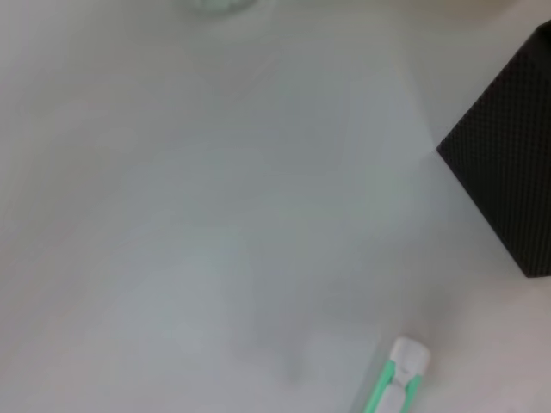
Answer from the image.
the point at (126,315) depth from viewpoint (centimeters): 23.6
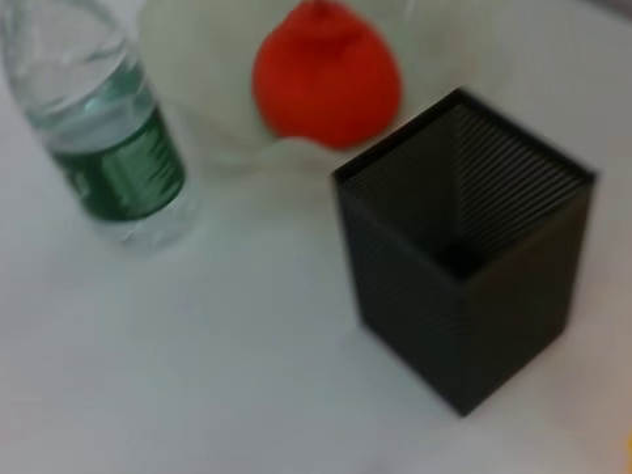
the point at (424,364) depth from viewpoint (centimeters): 34.3
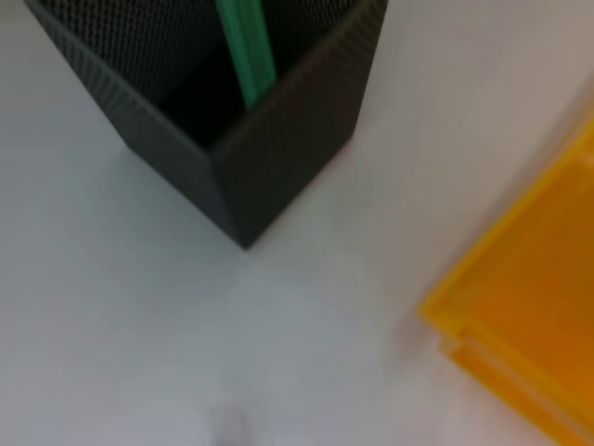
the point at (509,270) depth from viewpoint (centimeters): 23.3
